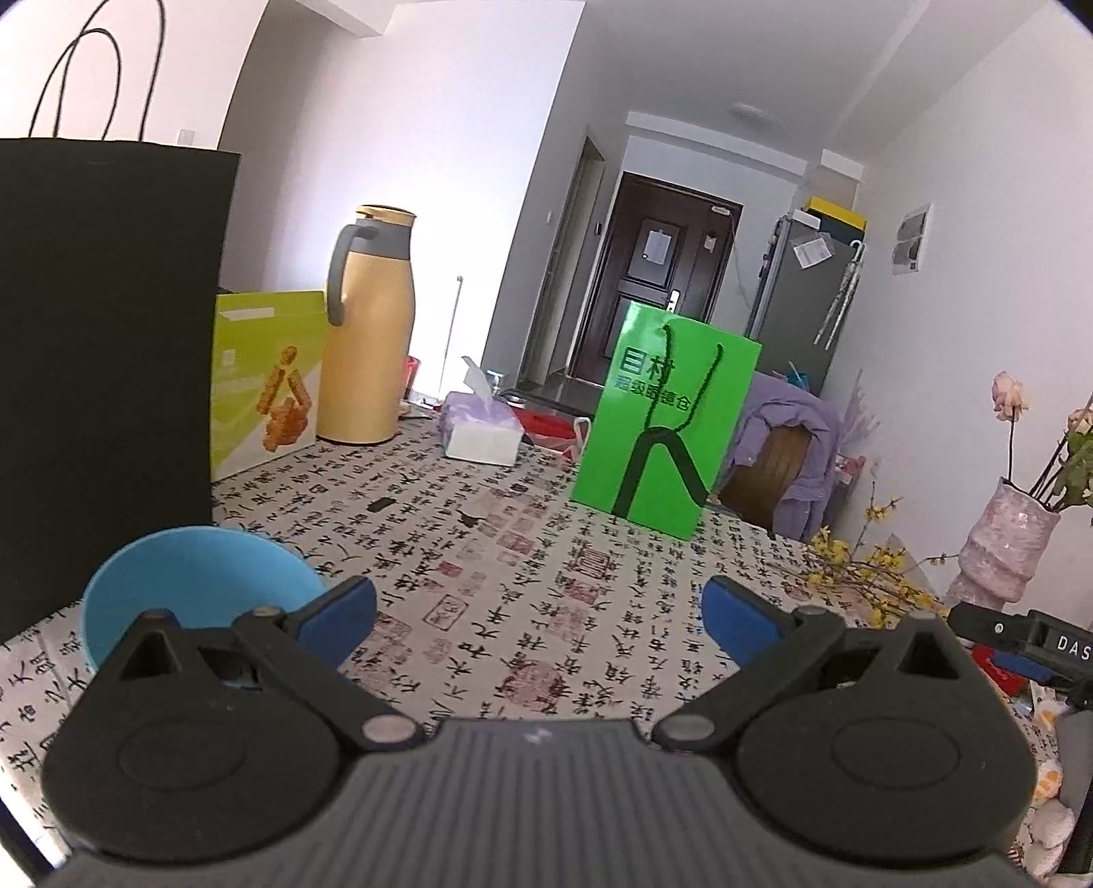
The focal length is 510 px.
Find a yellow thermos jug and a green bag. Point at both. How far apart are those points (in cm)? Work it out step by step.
Yellow thermos jug: pixel (369, 285), depth ≈ 60.4 cm
Green bag: pixel (677, 386), depth ≈ 62.8 cm
Gap in the image plane ≈ 41.3 cm
Depth gap = 62.8 − 60.4 = 2.4 cm
Total distance = √(gap in the image plane² + depth gap²) = √(41.3² + 2.4²) = 41.4 cm
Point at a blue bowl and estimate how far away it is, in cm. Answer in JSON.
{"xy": [206, 574], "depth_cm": 28.0}
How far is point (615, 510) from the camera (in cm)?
69.1
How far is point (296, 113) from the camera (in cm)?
289.6
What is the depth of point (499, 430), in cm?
72.2
